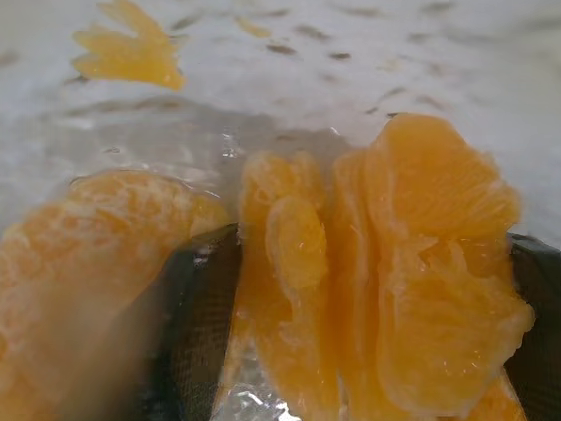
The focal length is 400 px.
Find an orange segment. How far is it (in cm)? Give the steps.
Pixel: (143, 58)
Endpoints: (76, 32), (176, 46)
Size in pixels = √((176 − 76)² + (46 − 32)²) = 101 px
Physical size ≈ 2.3 cm
Depth = focal length × physical size / size in pixels = 400 × 2.3 / 101 = 9.1 cm
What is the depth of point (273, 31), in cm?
9.7
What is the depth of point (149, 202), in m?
0.092
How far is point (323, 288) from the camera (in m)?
0.084
